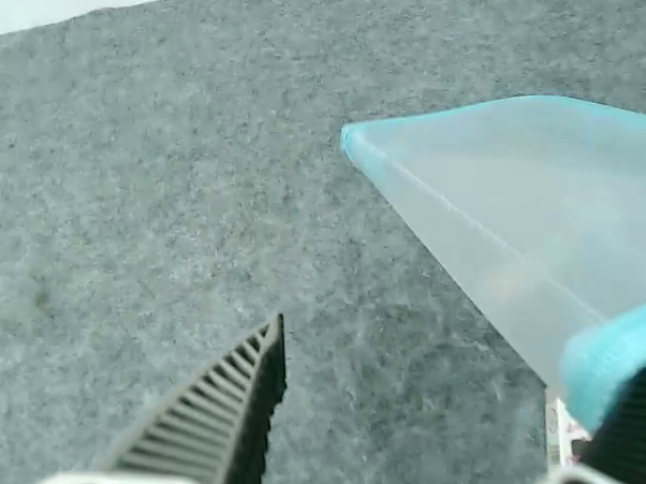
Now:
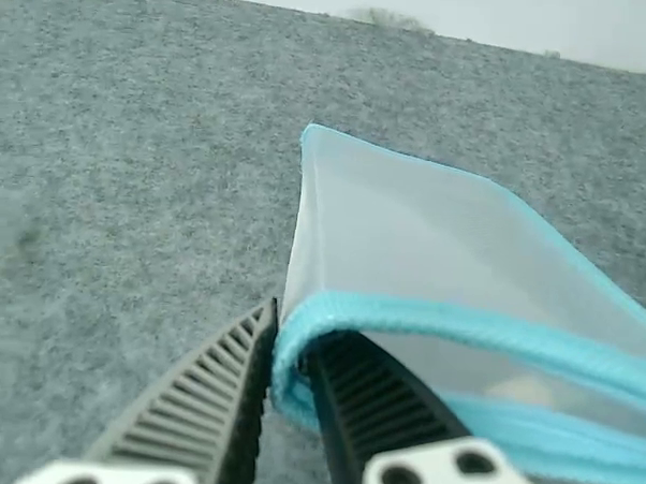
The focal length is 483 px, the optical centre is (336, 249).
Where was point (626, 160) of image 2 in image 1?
[567, 11]
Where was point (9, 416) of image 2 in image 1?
[79, 446]
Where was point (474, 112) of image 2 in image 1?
[402, 22]
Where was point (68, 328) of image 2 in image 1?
[99, 360]
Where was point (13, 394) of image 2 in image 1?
[76, 427]
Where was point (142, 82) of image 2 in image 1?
[86, 121]
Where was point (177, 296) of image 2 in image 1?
[180, 301]
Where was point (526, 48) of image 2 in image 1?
out of view
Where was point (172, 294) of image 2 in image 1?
[175, 301]
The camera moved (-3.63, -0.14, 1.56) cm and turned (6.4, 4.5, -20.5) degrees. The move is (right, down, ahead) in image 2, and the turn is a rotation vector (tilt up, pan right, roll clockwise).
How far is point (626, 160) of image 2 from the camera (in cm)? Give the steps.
Same point in image 1: (567, 11)
Lens distortion: small
Without the rotation = (567, 11) rotated by (-6.4, -4.5, 20.5) degrees = (569, 162)
Shift in x = 569 - 626 = -57 px
Pixels from centre = 569 - 336 = 233 px
Depth = (focal length · move right - pixels from centre · move ahead) / shift = (483 · (-3.63) - 233 · 1.56) / (-57) = (-1753.29 - 363.48) / (-57) = -2116.77 / (-57) = 37.1 cm
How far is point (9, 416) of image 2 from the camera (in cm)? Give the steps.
Same point in image 1: (79, 446)
Lens distortion: small
Without the rotation = (79, 446) rotated by (-6.4, -4.5, 20.5) degrees = (-53, 401)
Shift in x = -53 - 9 = -62 px
Pixels from centre = -53 - 336 = -389 px
Depth = (focal length · move right - pixels from centre · move ahead) / shift = (483 · (-3.63) - (-389) · 1.56) / (-62) = (-1753.29 - (-606.84)) / (-62) = -1146.45 / (-62) = 18.5 cm
